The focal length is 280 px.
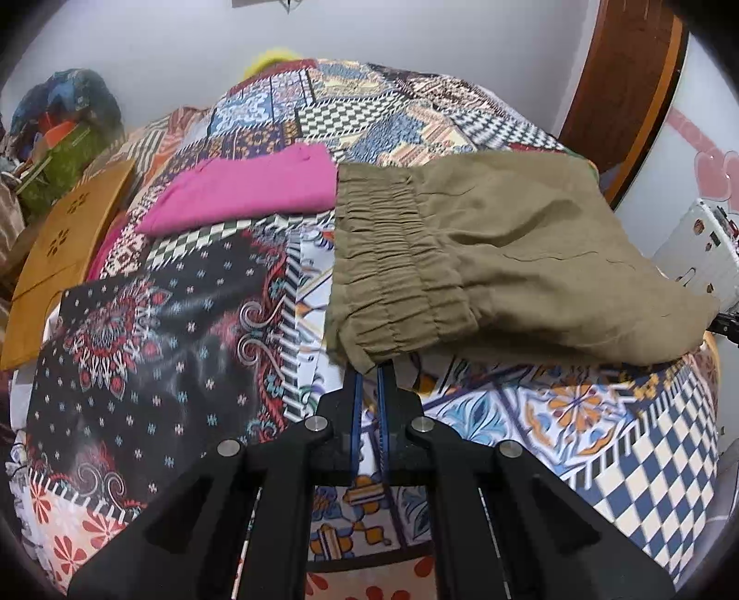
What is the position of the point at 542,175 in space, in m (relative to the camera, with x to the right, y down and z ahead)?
(0.200, -0.141, 0.263)

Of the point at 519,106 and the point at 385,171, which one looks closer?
the point at 385,171

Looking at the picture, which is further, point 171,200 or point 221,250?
point 171,200

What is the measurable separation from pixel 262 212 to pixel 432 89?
17.28 inches

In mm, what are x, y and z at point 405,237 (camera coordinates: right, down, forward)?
(19, -33, 152)

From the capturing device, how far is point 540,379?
126mm

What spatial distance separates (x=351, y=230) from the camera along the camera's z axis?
0.159 m

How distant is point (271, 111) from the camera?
432 millimetres

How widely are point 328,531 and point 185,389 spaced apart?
11.3 cm

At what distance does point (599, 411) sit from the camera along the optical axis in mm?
101

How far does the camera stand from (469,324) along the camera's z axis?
0.399 feet

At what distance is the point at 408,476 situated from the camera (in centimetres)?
6.6

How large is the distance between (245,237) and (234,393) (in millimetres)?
135

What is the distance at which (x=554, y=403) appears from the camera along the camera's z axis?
0.372 feet

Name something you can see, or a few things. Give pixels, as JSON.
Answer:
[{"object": "patchwork bedspread", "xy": [601, 439]}]

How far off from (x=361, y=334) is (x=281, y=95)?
0.572 m

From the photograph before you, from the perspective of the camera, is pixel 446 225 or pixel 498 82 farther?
pixel 498 82

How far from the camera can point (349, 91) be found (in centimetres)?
47.0
